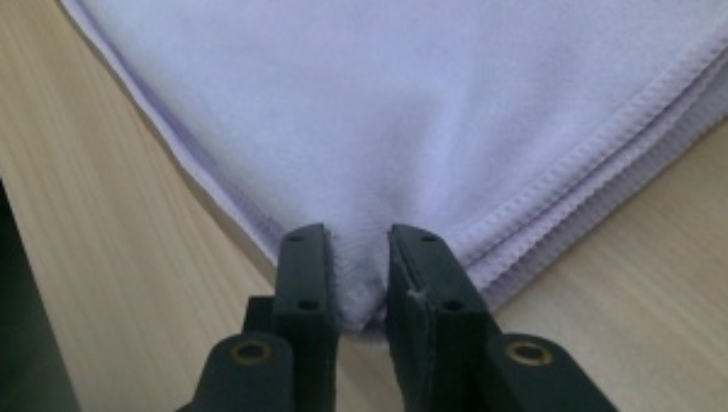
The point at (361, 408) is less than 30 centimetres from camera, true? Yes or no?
Yes.
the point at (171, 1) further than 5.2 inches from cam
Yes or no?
Yes.
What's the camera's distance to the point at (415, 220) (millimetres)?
The camera is 131 millimetres from the point at (415, 220).
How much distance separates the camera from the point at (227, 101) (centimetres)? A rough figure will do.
The camera is 18 centimetres from the point at (227, 101).
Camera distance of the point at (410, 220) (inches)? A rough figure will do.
About 5 inches.
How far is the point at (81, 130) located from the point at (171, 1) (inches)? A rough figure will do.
About 3 inches apart.
